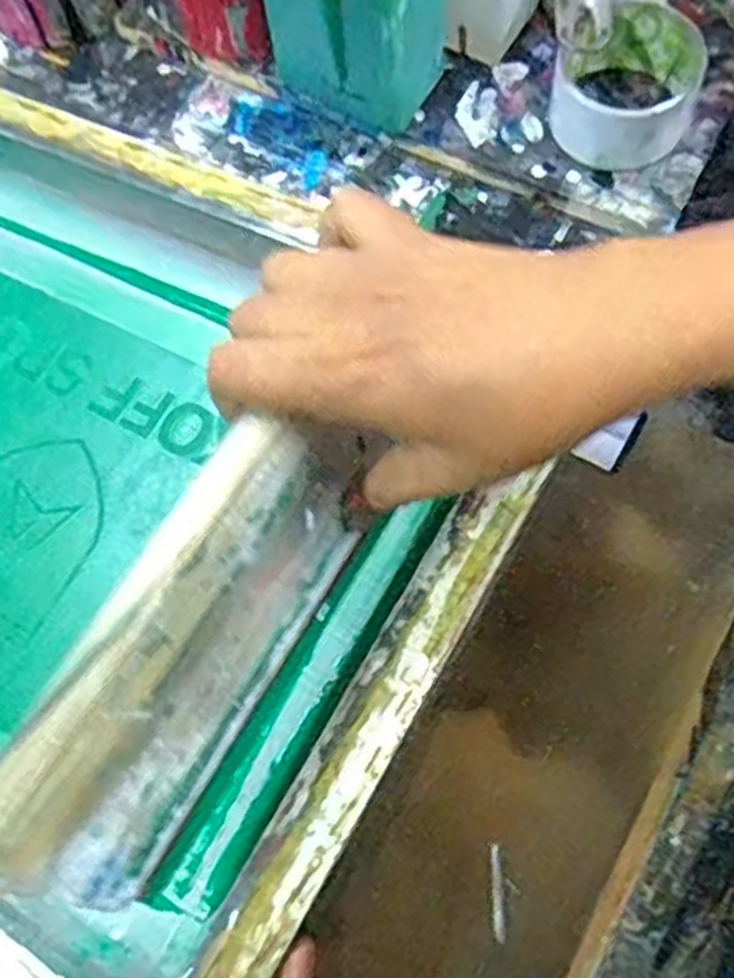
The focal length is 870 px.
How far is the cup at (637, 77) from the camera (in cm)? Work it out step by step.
Endpoints: (626, 3), (626, 173)
True span ≈ 10.1 cm
Span in pixels = 173 - 3 = 170 px
Distance = focal length * true span / span in pixels = 870 * 10.1 / 170 = 51.7 cm
